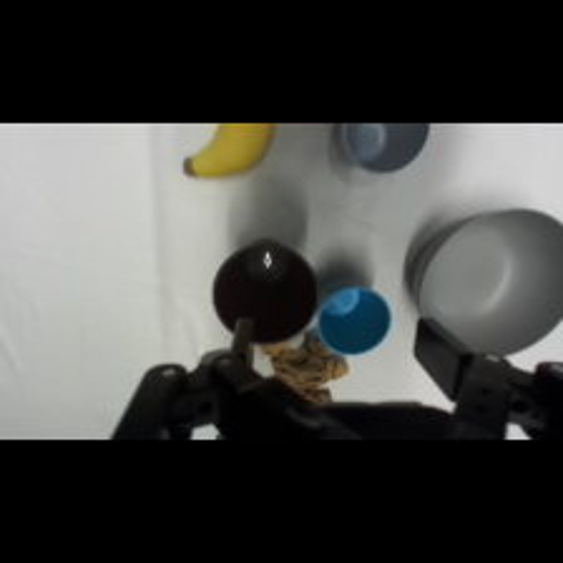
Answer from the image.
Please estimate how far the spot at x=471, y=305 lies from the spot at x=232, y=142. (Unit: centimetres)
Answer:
36.3 cm
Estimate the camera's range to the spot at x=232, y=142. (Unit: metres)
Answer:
0.320 m
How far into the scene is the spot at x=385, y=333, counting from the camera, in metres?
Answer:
0.336 m
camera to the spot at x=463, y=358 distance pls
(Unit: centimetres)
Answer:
11.5 cm
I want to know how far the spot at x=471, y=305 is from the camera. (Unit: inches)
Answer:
16.0 in
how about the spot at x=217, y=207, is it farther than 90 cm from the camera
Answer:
No
